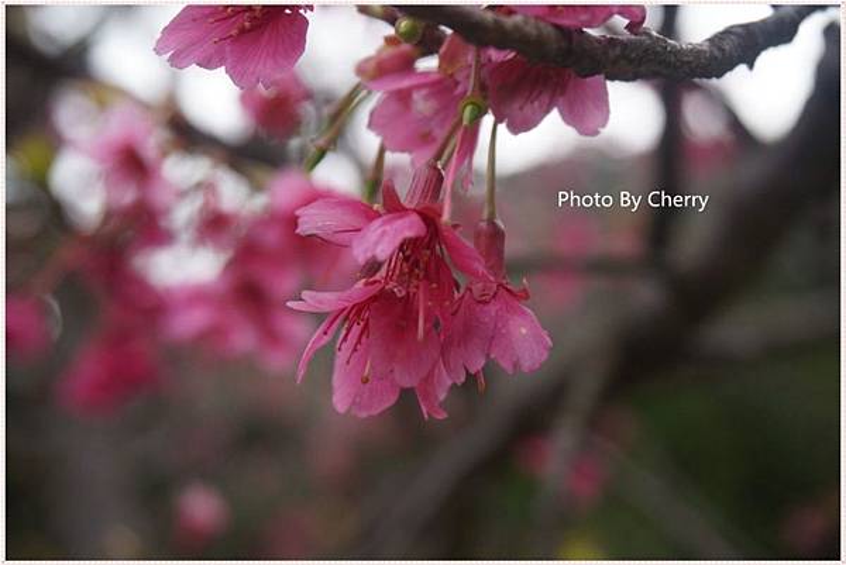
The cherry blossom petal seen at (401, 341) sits twenty-five centimetres from the camera.
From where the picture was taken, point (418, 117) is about twenty-seven centimetres away.
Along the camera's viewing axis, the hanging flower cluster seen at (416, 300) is twenty-five centimetres out.
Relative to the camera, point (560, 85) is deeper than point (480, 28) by four centimetres.
